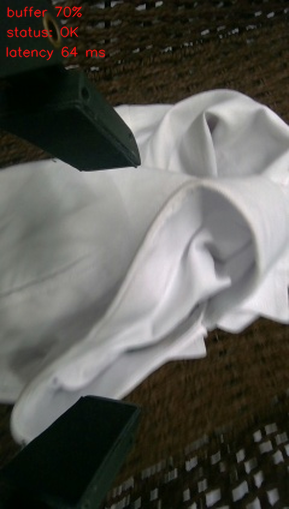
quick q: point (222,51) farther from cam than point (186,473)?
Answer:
Yes
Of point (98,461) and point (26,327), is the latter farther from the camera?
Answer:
Yes
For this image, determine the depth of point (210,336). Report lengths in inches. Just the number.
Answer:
6.7
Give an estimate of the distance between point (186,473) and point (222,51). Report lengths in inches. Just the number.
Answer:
11.2
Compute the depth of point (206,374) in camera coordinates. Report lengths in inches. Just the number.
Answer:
6.6
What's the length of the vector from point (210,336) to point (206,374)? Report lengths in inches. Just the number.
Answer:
0.9
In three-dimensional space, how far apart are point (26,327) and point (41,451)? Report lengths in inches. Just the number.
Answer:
3.8
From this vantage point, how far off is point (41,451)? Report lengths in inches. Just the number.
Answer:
2.8
